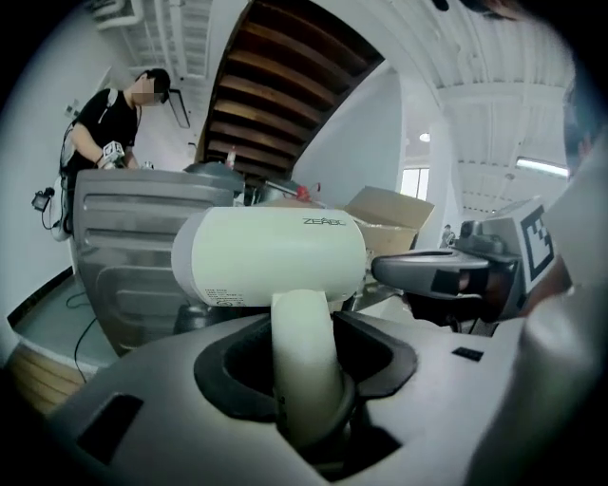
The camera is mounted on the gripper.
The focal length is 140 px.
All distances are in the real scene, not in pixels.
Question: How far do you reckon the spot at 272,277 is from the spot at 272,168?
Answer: 244.5 centimetres

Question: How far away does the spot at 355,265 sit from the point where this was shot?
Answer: 9.0 centimetres

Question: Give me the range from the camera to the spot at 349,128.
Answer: 126.7 centimetres

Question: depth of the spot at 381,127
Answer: 96.1 centimetres

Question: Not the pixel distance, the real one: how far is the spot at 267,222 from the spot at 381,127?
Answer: 148.1 centimetres

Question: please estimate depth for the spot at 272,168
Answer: 214.4 centimetres

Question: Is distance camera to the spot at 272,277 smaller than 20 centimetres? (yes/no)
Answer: Yes

